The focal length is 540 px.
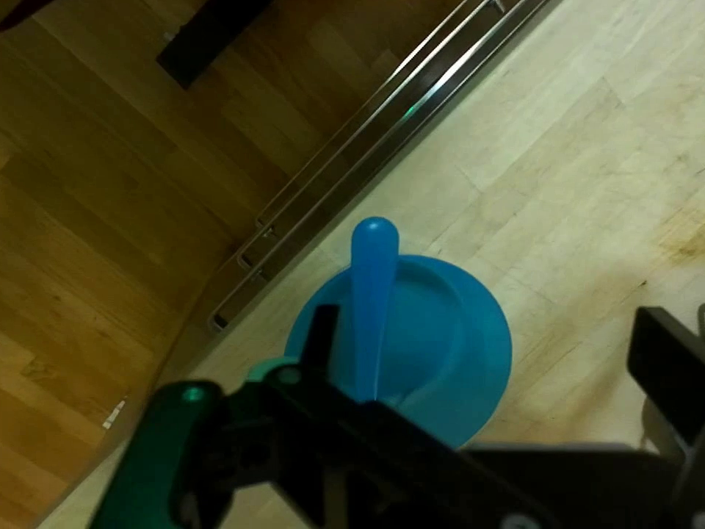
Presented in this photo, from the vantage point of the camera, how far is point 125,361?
1294 millimetres

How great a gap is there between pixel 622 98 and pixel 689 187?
72 mm

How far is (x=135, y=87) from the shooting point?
1.107 meters

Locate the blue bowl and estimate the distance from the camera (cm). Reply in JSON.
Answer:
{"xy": [454, 352], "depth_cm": 30.2}

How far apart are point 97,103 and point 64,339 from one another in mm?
536

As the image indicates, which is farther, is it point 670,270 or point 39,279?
point 39,279

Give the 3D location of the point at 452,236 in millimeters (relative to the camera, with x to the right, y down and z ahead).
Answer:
(57, -16, 305)

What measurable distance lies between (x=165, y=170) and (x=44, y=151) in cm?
23.5

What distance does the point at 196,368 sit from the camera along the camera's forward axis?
12.28 inches

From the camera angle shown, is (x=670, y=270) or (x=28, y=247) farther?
(x=28, y=247)

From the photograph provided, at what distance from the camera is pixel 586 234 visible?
0.313 metres

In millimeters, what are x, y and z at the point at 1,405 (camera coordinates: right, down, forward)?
(-815, 330, 1302)

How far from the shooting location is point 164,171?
1.164 metres

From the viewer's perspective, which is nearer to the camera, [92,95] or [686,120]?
[686,120]

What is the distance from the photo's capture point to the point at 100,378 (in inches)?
51.25

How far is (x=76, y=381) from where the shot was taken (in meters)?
1.299

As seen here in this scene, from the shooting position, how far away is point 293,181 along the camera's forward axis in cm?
117.5

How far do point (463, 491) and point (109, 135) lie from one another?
1.212m
